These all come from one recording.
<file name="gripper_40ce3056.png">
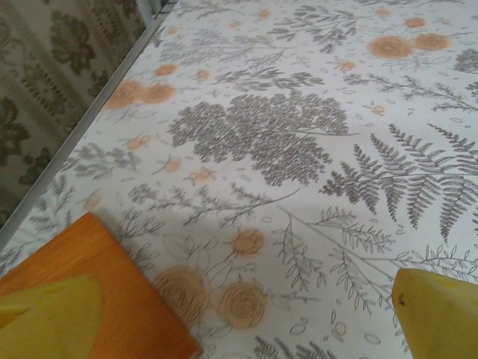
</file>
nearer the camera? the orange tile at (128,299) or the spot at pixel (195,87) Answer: The orange tile at (128,299).
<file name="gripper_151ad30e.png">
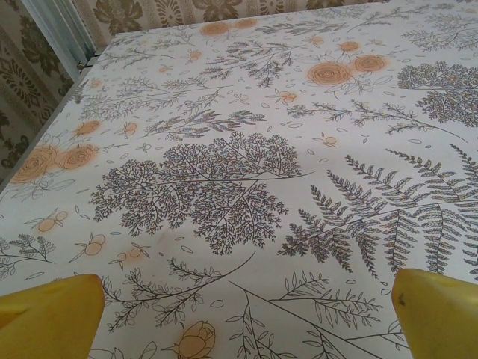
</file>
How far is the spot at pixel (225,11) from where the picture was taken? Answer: 397 millimetres.
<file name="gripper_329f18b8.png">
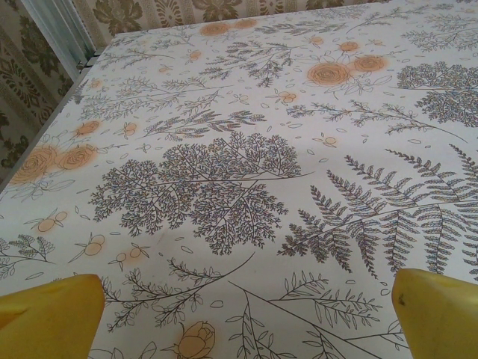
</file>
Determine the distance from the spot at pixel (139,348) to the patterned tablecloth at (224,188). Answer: 107 millimetres.
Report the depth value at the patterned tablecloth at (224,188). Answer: 206 millimetres.
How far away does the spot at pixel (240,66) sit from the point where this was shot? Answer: 310 millimetres.
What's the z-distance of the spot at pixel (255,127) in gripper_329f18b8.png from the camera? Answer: 243 millimetres.
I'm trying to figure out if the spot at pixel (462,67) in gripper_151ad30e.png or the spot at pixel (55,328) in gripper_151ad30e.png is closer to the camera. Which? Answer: The spot at pixel (55,328) in gripper_151ad30e.png.
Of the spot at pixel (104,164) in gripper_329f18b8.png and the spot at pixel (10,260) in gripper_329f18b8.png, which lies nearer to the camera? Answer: The spot at pixel (10,260) in gripper_329f18b8.png.
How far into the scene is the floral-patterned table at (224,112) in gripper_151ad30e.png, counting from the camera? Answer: 263 millimetres.
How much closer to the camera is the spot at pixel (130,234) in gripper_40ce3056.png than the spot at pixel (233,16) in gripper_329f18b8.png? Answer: 190 millimetres.
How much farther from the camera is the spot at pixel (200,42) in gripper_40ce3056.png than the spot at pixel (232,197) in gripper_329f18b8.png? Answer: 142 millimetres.
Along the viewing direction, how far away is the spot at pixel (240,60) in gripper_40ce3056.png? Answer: 313 millimetres.
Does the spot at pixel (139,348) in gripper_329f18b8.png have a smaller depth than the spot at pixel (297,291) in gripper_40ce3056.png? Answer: Yes.
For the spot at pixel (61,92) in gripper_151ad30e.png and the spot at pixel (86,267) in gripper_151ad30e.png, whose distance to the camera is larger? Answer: The spot at pixel (61,92) in gripper_151ad30e.png.
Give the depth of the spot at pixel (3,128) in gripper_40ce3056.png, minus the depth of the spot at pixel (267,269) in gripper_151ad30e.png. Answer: 117 millimetres.
